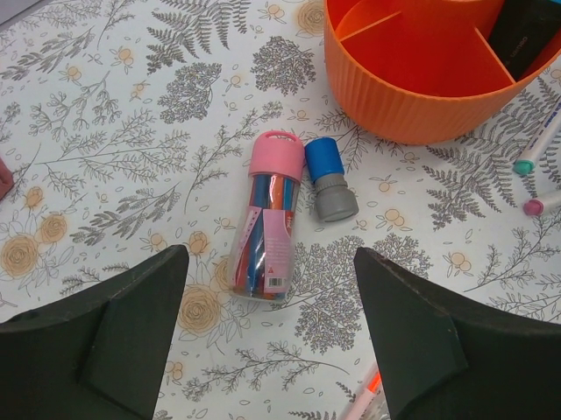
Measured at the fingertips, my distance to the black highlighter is 0.211 meters.
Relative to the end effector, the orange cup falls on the right.
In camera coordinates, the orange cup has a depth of 0.244 meters.
